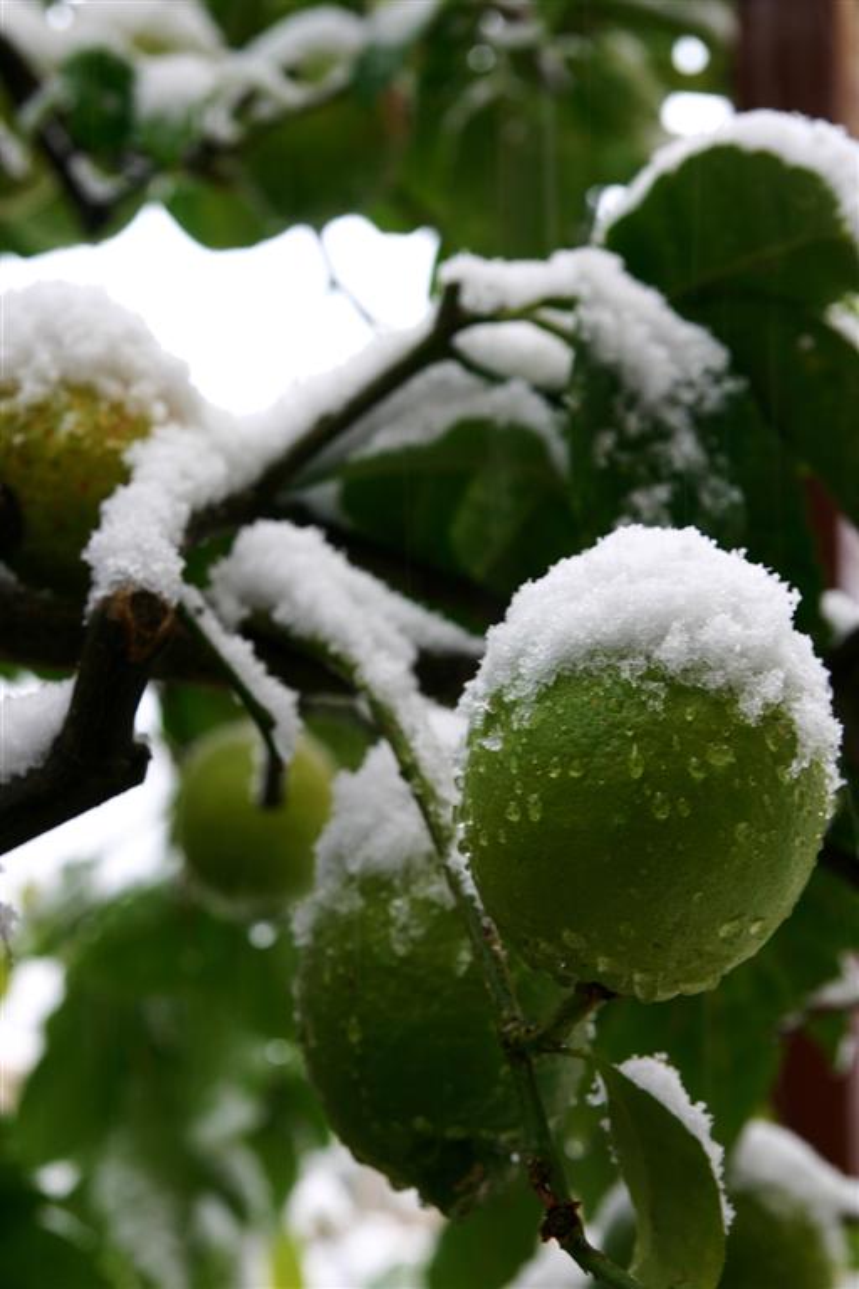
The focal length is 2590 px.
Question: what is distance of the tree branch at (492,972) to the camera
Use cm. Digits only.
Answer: 37.7

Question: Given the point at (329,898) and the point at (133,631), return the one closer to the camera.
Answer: point at (133,631)

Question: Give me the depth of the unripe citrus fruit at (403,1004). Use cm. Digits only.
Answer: 42.8

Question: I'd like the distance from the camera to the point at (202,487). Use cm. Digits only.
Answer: 46.1

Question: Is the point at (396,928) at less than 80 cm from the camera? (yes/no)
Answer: Yes.

